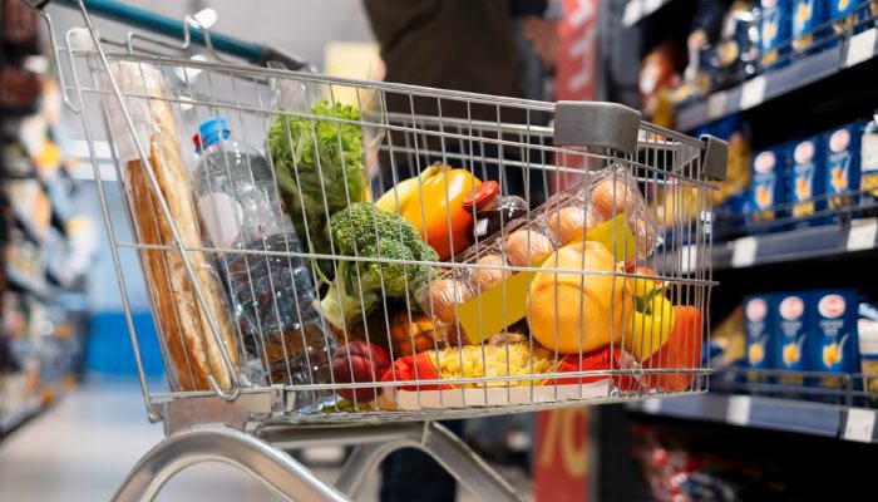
Tell me the distance from the camera to the green leafy vegetable at (319, 167). Give it in metres. Return JSON.
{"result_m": 1.44}
Does the orange bell pepper at (443, 211) fall at a range of less than 3 m from the camera? Return JSON.
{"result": true}
For this image, determine the depth of the broccoli floret. Give it in metres. Return JSON.
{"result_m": 1.47}
